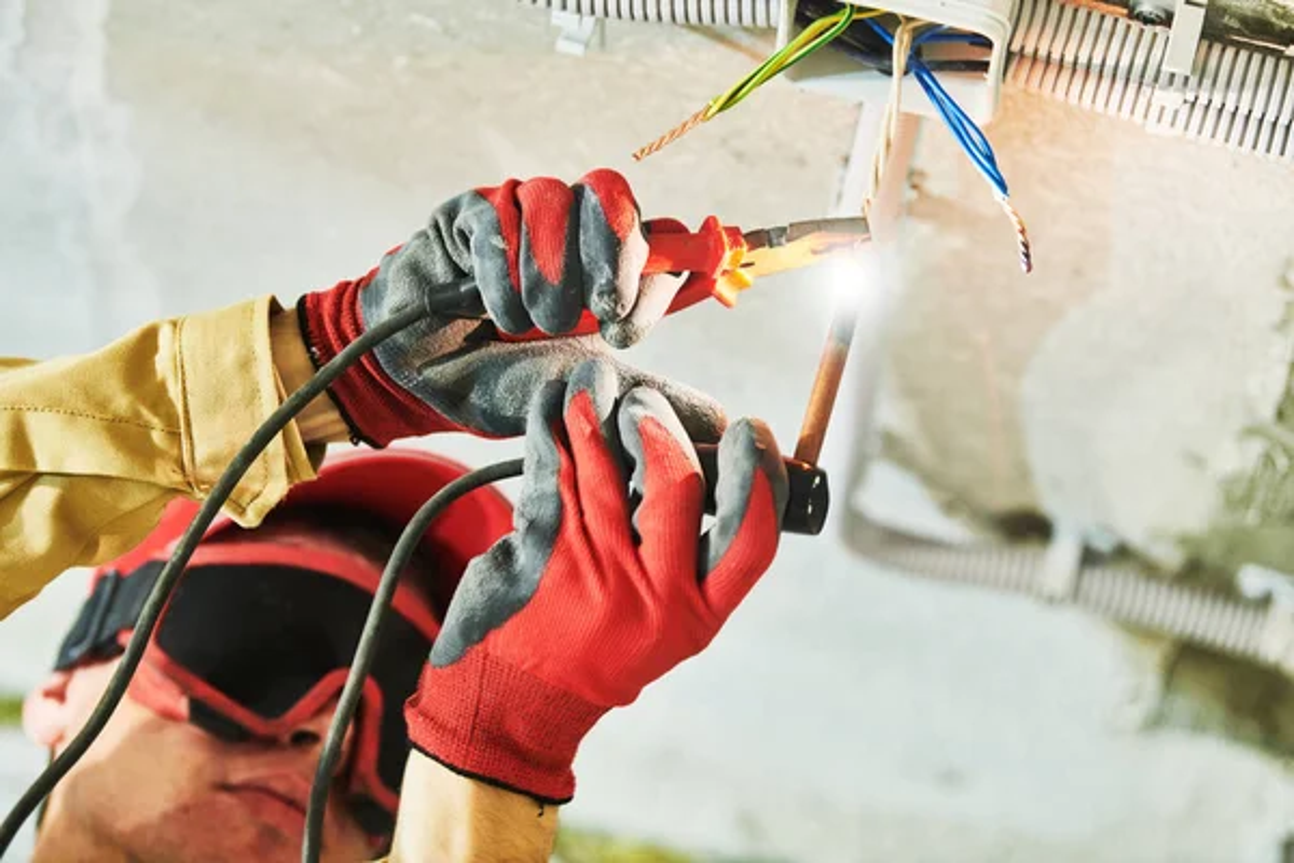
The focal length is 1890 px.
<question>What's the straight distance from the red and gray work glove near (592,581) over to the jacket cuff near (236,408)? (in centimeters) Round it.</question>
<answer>21 cm.</answer>
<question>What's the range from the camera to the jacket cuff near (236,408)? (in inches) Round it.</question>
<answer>35 in.</answer>
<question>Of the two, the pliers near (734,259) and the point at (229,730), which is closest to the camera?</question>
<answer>The pliers near (734,259).</answer>
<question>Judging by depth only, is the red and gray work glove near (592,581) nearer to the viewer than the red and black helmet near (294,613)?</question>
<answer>Yes.</answer>
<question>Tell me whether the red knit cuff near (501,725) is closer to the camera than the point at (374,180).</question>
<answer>Yes.</answer>
